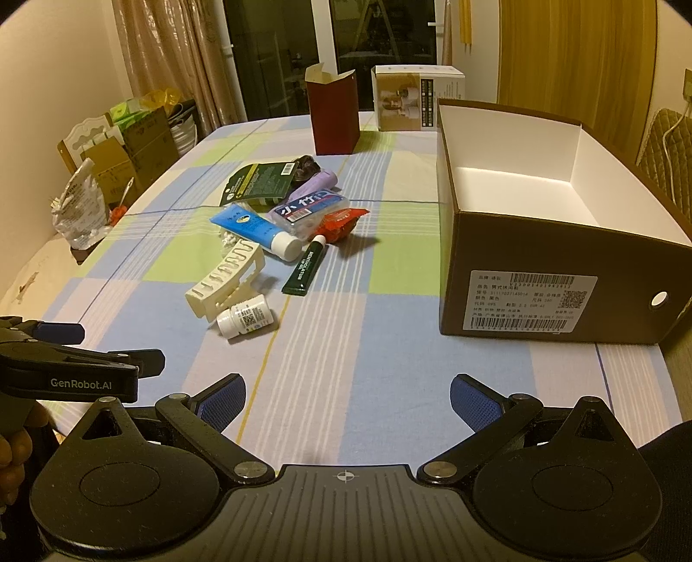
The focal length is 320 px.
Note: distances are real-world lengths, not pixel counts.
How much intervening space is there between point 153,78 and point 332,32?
1091 mm

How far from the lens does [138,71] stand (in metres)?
1.286

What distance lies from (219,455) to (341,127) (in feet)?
1.836

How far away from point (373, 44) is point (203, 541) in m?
2.061

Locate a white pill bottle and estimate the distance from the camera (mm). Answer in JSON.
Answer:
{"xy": [245, 320], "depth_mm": 273}

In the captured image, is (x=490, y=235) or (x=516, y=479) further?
(x=490, y=235)

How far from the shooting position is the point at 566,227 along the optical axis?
16.3 centimetres

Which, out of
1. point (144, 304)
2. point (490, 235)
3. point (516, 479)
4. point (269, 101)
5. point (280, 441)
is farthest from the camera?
point (269, 101)

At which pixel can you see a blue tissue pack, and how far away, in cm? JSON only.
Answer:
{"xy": [309, 210], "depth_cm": 37.1}

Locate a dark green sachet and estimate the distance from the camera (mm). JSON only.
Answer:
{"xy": [260, 182], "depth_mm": 445}

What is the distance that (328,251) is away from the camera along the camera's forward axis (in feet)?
1.184

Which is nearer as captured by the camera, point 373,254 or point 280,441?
point 280,441

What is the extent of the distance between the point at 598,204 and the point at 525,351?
0.296 meters

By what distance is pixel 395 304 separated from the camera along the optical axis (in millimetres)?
296

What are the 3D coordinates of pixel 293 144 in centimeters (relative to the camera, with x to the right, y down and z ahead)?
(-10.7, -32.4, 61.8)

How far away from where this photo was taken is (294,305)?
12.18 inches

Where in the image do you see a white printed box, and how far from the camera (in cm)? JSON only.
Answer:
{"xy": [418, 97], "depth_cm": 55.4}

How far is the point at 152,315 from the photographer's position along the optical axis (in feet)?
1.052

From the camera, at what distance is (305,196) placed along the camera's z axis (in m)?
0.399

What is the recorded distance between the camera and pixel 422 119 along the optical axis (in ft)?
1.932

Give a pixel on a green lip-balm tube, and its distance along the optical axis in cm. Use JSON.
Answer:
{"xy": [306, 268], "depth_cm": 32.9}

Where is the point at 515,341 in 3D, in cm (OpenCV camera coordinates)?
(14.7, 3.7, 25.0)

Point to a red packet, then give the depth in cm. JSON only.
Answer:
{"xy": [342, 221], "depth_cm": 33.2}
